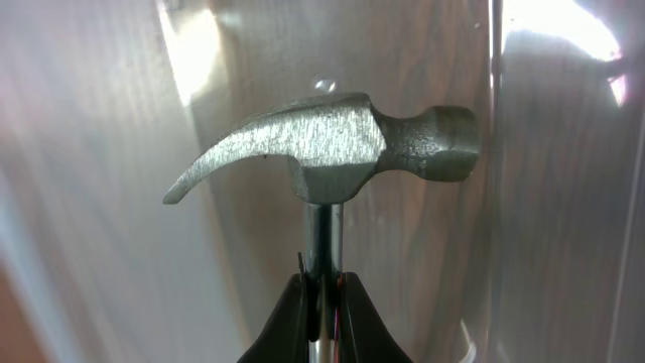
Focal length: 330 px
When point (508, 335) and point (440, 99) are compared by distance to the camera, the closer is point (440, 99).
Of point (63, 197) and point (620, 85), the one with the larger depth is point (63, 197).
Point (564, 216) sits 0.17 m from the camera.
